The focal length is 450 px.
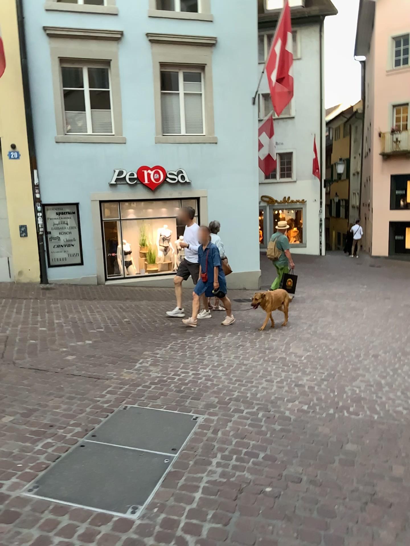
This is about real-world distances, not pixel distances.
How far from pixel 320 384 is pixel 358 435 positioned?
1.07 metres

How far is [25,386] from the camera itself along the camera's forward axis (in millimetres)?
3699

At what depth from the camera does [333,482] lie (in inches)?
101

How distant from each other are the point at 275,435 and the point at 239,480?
2.20ft

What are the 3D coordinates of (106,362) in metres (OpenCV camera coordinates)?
(-0.95, 0.94, 4.45)

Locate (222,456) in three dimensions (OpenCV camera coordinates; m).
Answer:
(0.11, 1.16, 2.78)

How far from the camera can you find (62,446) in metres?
2.79

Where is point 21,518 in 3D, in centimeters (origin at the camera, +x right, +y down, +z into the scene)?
(-84, 116, 209)

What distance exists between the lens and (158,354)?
4.86 meters

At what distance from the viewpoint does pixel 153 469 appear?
259 centimetres

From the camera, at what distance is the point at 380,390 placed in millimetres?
4207

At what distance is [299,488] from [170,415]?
115cm

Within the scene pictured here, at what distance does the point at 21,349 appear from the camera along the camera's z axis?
466 centimetres

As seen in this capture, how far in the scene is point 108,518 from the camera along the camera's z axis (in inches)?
84.1

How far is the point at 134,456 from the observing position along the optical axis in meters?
2.71
